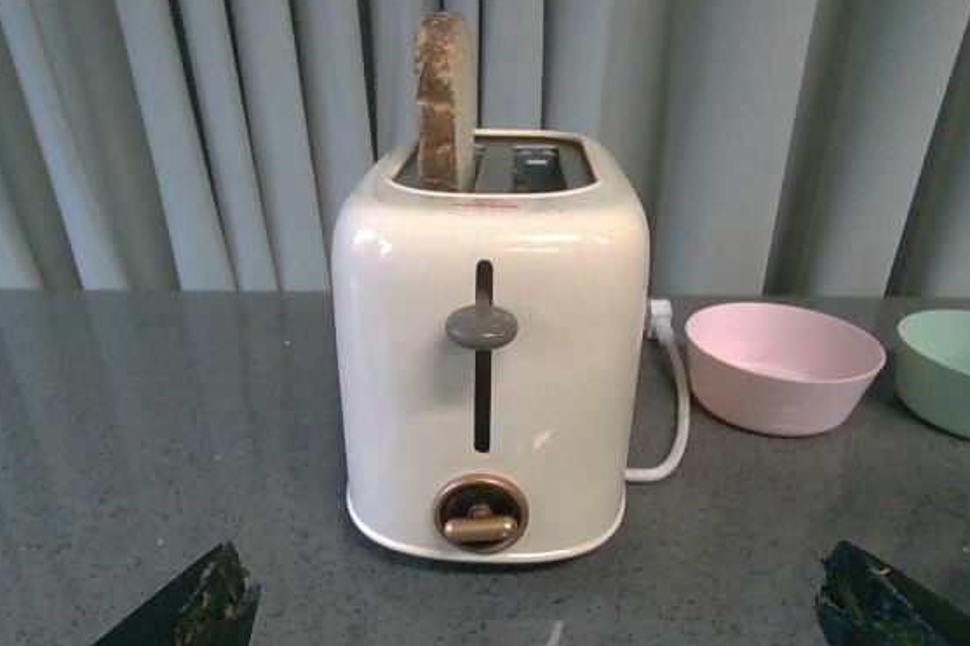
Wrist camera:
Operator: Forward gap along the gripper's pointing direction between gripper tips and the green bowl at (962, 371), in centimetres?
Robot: 27.1
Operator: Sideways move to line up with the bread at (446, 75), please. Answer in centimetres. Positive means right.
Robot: -1.4
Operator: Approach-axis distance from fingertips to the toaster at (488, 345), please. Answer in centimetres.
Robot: 12.5
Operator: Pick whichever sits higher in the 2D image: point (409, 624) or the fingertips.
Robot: the fingertips
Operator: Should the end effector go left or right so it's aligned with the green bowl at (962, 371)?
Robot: right
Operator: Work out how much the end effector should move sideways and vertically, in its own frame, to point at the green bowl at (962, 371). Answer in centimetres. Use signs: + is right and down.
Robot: 27.6, 10.9
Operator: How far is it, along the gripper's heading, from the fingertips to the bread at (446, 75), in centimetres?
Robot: 24.5
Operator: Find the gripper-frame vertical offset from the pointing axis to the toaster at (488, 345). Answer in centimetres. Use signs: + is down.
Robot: 2.5
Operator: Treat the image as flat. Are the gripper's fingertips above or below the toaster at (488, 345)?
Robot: below
